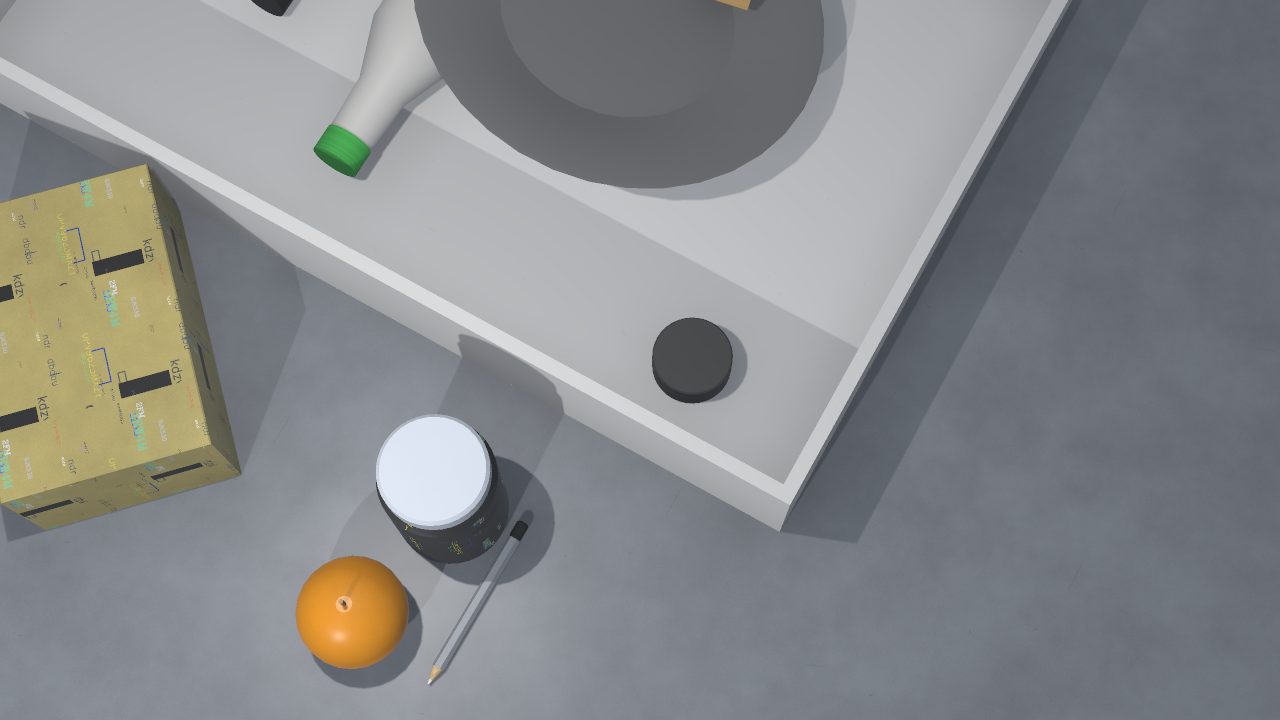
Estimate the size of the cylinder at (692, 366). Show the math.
True size ≈ 5.1 cm
Endpoints: (692, 318), (692, 403)
Size in pixels = 403 - 318 = 85 px
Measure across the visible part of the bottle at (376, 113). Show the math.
True size ≈ 10.1 cm
Endpoints: (349, 175), (418, 23)
Size in pixels = √((418 - 349)² + (175 - 23)²) = 167 px
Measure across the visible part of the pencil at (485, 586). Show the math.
True size ≈ 10.6 cm
Endpoints: (428, 683), (523, 522)
Size in pixels = √((523 - 428)² + (683 - 522)²) = 187 px
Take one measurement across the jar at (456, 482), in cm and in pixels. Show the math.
True size ≈ 6.4 cm
Endpoints: (385, 511), (497, 466)
Size in pixels = √((497 - 385)² + (511 - 466)²) = 121 px
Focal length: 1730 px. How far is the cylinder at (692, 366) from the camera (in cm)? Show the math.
Depth = focal length · true size / size in pixels = 1730 · 5.1 / 85 = 103.8 cm
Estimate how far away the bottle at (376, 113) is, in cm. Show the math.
Depth = focal length · true size / size in pixels = 1730 · 10.1 / 167 = 104.6 cm
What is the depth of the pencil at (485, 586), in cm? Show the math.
Depth = focal length · true size / size in pixels = 1730 · 10.6 / 187 = 98.1 cm
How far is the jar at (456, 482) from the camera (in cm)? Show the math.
Depth = focal length · true size / size in pixels = 1730 · 6.4 / 121 = 91.5 cm
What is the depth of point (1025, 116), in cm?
109.0
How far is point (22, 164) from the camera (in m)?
1.082
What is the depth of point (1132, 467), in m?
1.024
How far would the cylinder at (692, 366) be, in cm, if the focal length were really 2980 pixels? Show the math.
Depth = focal length · true size / size in pixels = 2980 · 5.1 / 85 = 178.8 cm
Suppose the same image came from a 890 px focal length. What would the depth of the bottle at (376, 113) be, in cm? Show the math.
Depth = focal length · true size / size in pixels = 890 · 10.1 / 167 = 53.8 cm
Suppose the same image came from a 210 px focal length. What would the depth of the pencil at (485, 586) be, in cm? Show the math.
Depth = focal length · true size / size in pixels = 210 · 10.6 / 187 = 11.9 cm
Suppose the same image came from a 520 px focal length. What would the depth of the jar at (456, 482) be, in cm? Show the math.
Depth = focal length · true size / size in pixels = 520 · 6.4 / 121 = 27.5 cm
